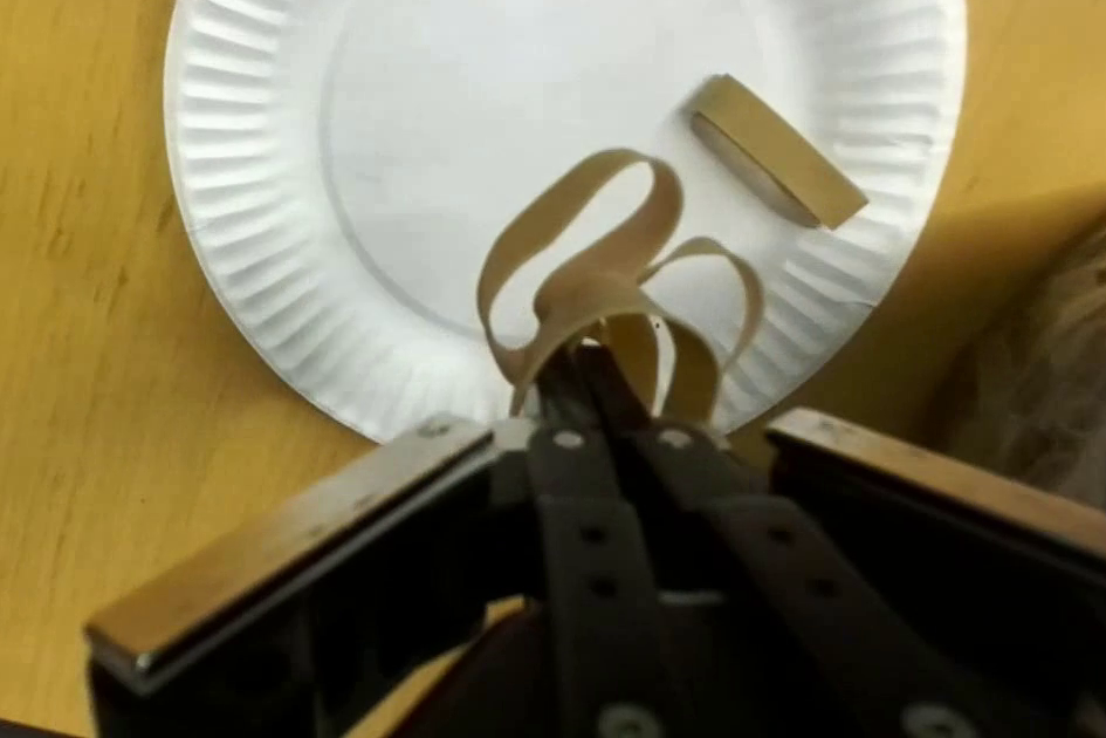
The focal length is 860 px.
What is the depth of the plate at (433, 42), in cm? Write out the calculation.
True size ≈ 22.4 cm
Edge pixels: (171, 167), (943, 167)
Size in pixels = 943 − 171 = 772 px
Depth = focal length × true size / size in pixels = 860 × 22.4 / 772 = 25.0 cm
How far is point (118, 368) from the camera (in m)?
0.293
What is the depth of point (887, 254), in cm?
25.8
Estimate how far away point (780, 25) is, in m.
0.241
